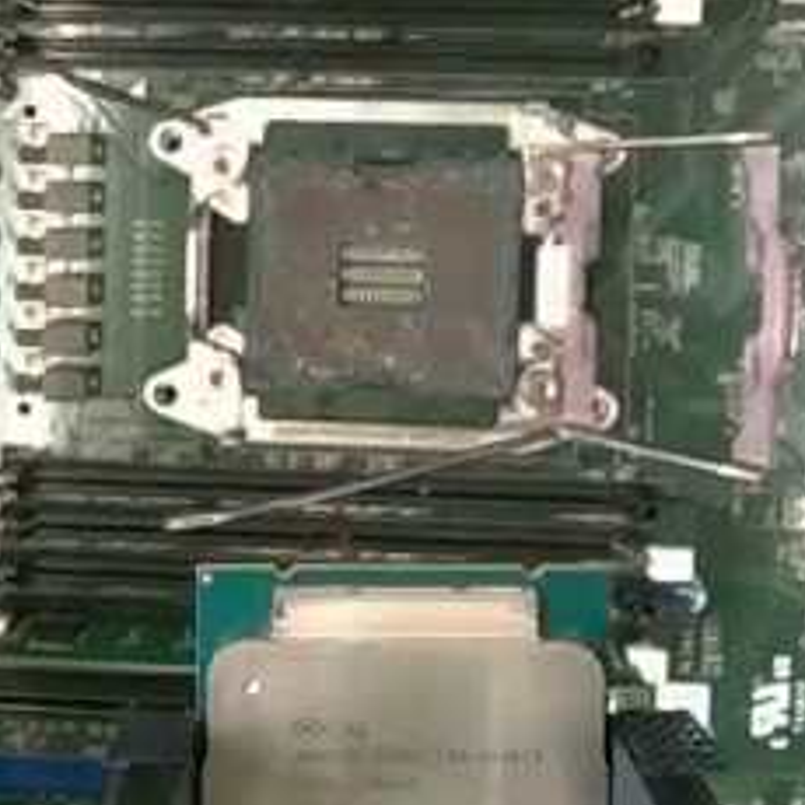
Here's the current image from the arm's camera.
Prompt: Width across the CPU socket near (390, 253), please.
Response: 8.7 cm

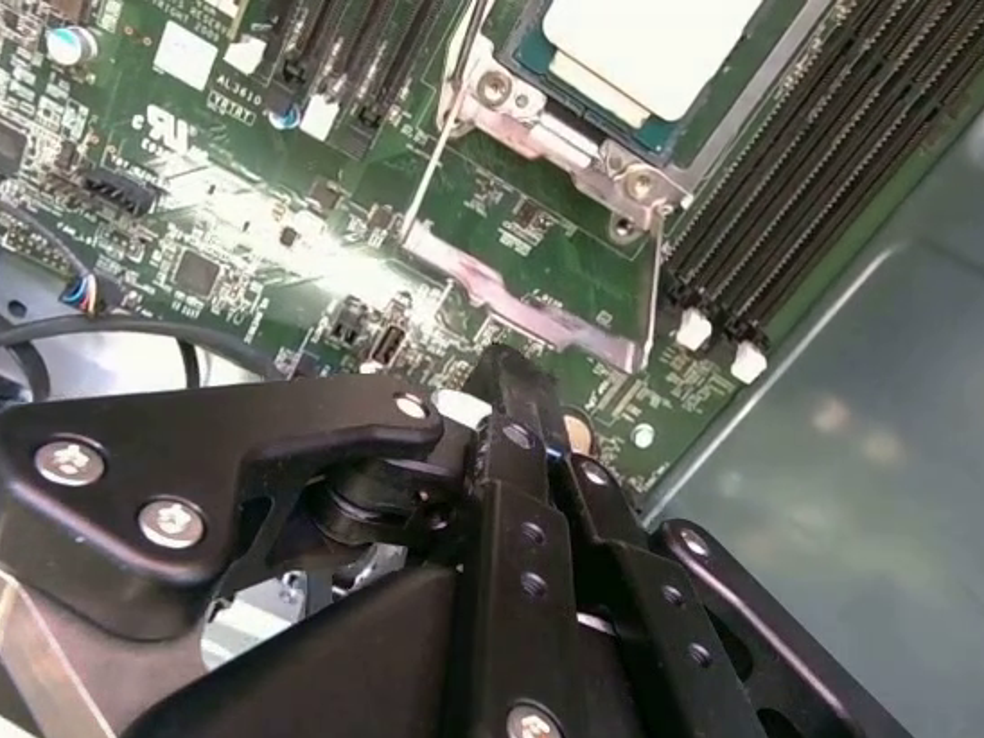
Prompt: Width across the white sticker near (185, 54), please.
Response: 1.3 cm

